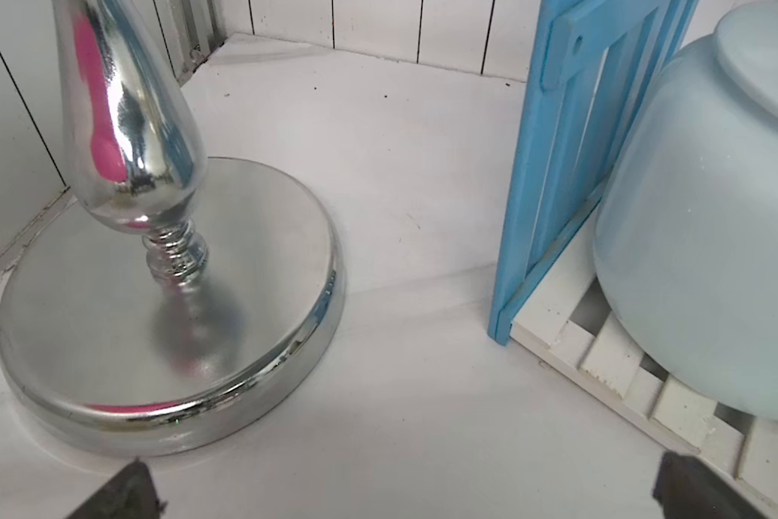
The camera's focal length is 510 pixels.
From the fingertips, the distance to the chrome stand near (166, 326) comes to 15 centimeters.
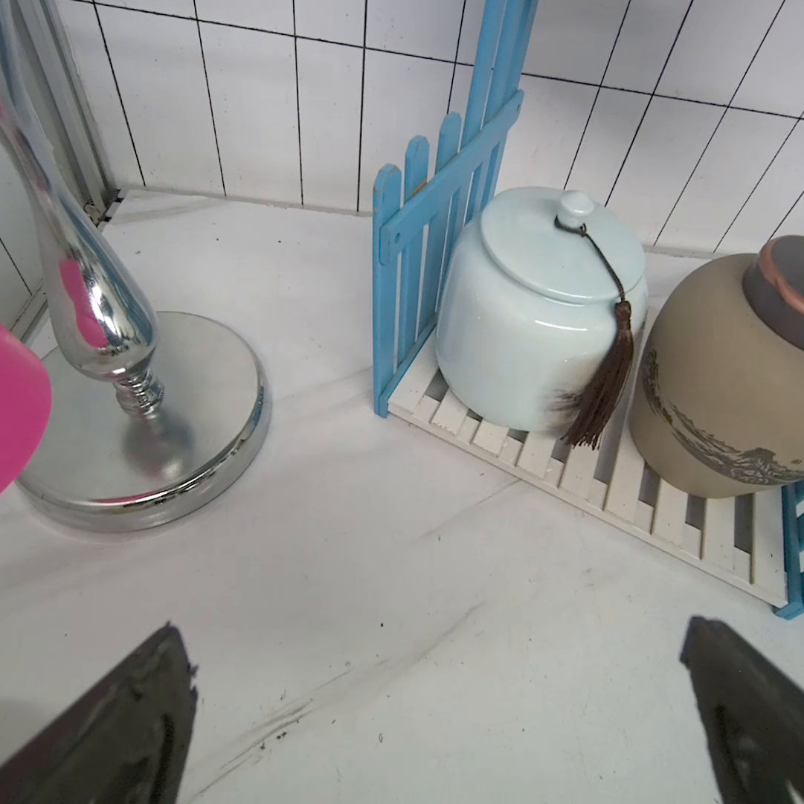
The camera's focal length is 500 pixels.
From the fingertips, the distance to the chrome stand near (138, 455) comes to 25 centimeters.
